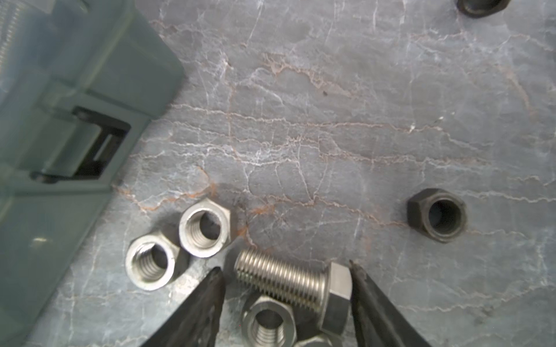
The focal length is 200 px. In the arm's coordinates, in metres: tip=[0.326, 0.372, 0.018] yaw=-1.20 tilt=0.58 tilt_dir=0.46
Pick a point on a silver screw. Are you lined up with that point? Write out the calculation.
Silver screw: at (315, 291)
Going straight down, the gripper lands at: (282, 278)
Error right in the picture ≈ 0.014 m
Error up in the picture ≈ 0.000 m
Picture right, in the arm's axes = (cos(yaw), sin(yaw)) = (cos(-1.20), sin(-1.20)) = (0.362, -0.932)
Picture up, in the arm's axes = (-sin(yaw), cos(yaw)) = (0.932, 0.362)
Move = error right × picture right + error up × picture up = 0.014 × (0.362, -0.932) + 0.000 × (0.932, 0.362) = (0.005, -0.013) m
Goal = tip + move = (0.326, 0.372) + (0.005, -0.013) = (0.331, 0.359) m
Distance to move = √(0.005² + (-0.013)²) = 0.014 m
Lined up (within 0.02 m)? 0.014 < 0.02, so yes
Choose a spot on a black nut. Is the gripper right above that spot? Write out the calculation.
Black nut: at (437, 213)
Going straight down, the gripper lands at: (282, 278)
Error right in the picture ≈ 0.076 m
Error up in the picture ≈ 0.028 m
Picture right, in the arm's axes = (cos(yaw), sin(yaw)) = (cos(-1.20), sin(-1.20)) = (0.362, -0.932)
Picture up, in the arm's axes = (-sin(yaw), cos(yaw)) = (0.932, 0.362)
Move = error right × picture right + error up × picture up = 0.076 × (0.362, -0.932) + 0.028 × (0.932, 0.362) = (0.054, -0.061) m
Goal = tip + move = (0.326, 0.372) + (0.054, -0.061) = (0.380, 0.311) m
Distance to move = √(0.054² + (-0.061)²) = 0.081 m
Lined up (within 0.02 m)? 0.081 ≥ 0.02, so no
